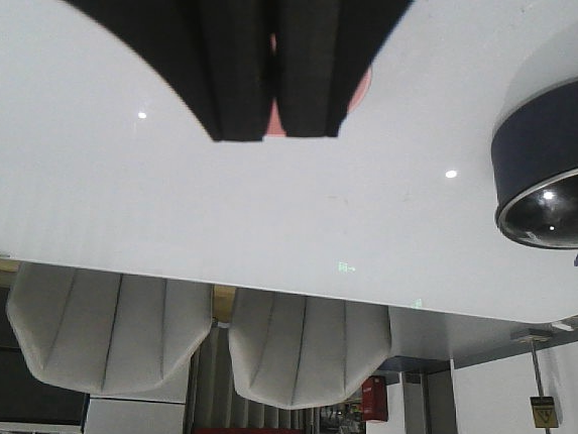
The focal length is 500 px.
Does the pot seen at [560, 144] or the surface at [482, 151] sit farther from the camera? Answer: The surface at [482, 151].
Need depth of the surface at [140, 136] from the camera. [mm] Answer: 522 millimetres.
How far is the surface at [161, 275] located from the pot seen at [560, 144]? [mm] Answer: 685 millimetres.
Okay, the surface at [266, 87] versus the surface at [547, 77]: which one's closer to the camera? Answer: The surface at [266, 87].
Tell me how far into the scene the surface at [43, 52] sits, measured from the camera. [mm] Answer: 420 millimetres.
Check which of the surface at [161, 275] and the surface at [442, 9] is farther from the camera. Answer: The surface at [161, 275].
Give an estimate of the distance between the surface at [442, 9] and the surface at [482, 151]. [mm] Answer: 199 millimetres.
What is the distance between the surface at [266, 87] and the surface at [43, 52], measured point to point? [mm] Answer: 390 millimetres.
